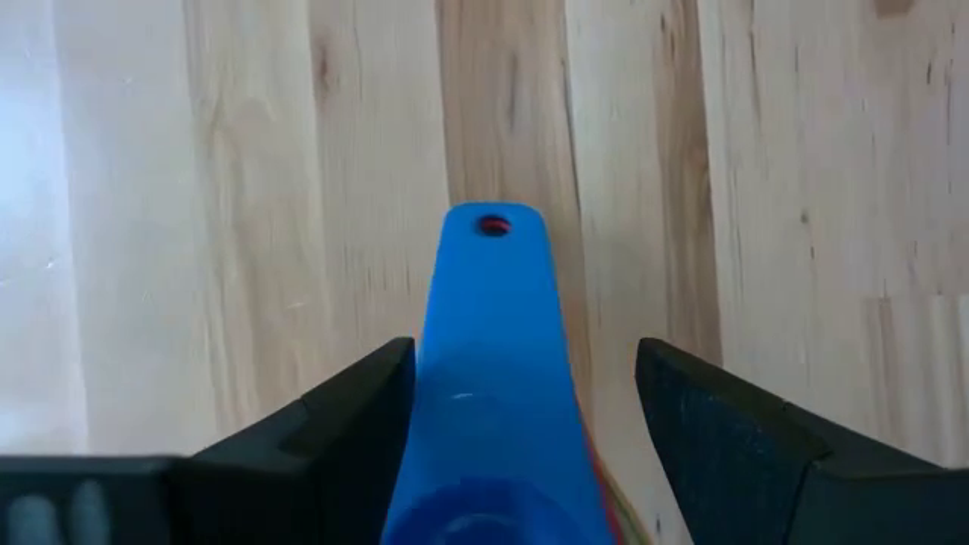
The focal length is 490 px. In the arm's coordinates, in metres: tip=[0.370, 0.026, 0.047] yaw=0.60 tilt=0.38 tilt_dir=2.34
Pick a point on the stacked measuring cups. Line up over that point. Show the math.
Stacked measuring cups: pixel (500, 395)
Going straight down, the gripper lands at: (533, 362)
Gap right in the picture ≈ -0.007 m
Gap up in the picture ≈ -0.005 m
Picture right, in the arm's axes = (cos(yaw), sin(yaw)) = (cos(0.60), sin(0.60)) = (0.825, 0.565)
Picture up, in the arm's axes = (-sin(yaw), cos(yaw)) = (-0.565, 0.825)
Move = gap right × picture right + gap up × picture up = -0.007 × (0.825, 0.565) + (-0.005) × (-0.565, 0.825) = (-0.003, -0.008) m
New position = tip + move = (0.370, 0.026) + (-0.003, -0.008) = (0.367, 0.018) m
Length of the move = √((-0.003)² + (-0.008)²) = 0.009 m
Lined up to begin with (within 0.02 m)? 0.009 < 0.02, so yes
